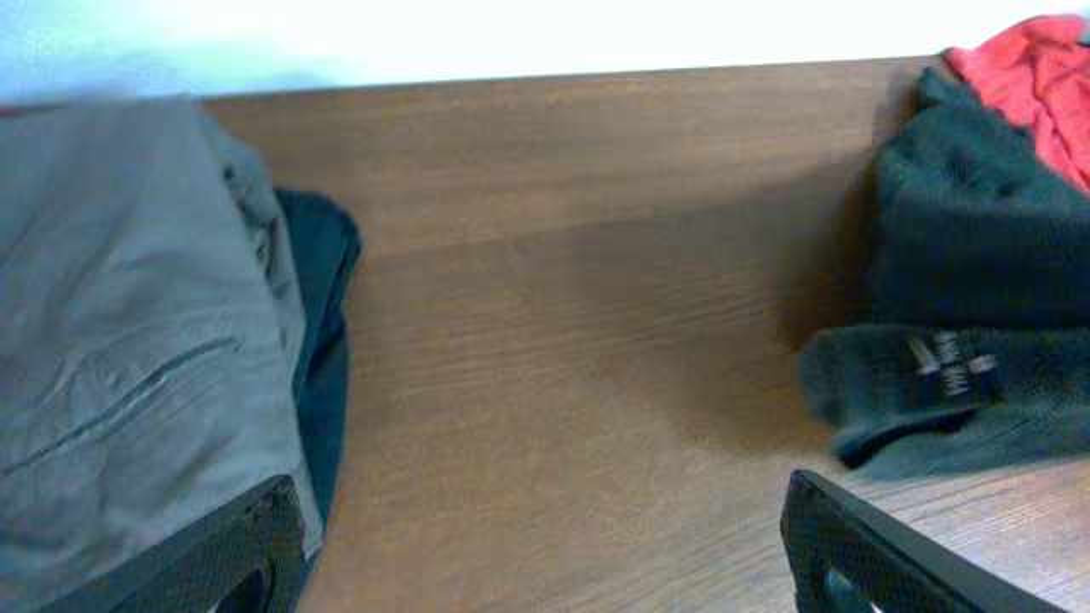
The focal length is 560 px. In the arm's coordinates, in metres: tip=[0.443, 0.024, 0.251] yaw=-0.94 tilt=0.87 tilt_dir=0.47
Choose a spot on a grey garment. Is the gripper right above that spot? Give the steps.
Grey garment: at (149, 331)
Going straight down, the gripper lands at: (461, 530)
Gap right in the image ≈ -0.149 m
Gap up in the image ≈ 0.078 m
Image right, in the arm's axes = (cos(yaw), sin(yaw)) = (cos(-0.94), sin(-0.94)) = (0.590, -0.808)
Image up, in the arm's axes = (-sin(yaw), cos(yaw)) = (0.808, 0.590)
Move = gap right × image right + gap up × image up = -0.149 × (0.590, -0.808) + 0.078 × (0.808, 0.590) = (-0.025, 0.166) m
New position = tip + move = (0.443, 0.024) + (-0.025, 0.166) = (0.418, 0.190) m
Length of the move = √((-0.025)² + 0.166²) = 0.168 m
Lined up (within 0.02 m)? 0.168 ≥ 0.02, so no
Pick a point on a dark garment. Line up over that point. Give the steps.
Dark garment: at (978, 389)
Going straight down, the gripper lands at: (461, 530)
Gap right in the image ≈ 0.251 m
Gap up in the image ≈ 0.068 m
Image right, in the arm's axes = (cos(yaw), sin(yaw)) = (cos(-0.94), sin(-0.94)) = (0.590, -0.808)
Image up, in the arm's axes = (-sin(yaw), cos(yaw)) = (0.808, 0.590)
Move = gap right × image right + gap up × image up = 0.251 × (0.590, -0.808) + 0.068 × (0.808, 0.590) = (0.203, -0.163) m
New position = tip + move = (0.443, 0.024) + (0.203, -0.163) = (0.646, -0.139) m
Length of the move = √(0.203² + (-0.163)²) = 0.260 m
Lined up already (within 0.02 m)? 0.260 ≥ 0.02, so no
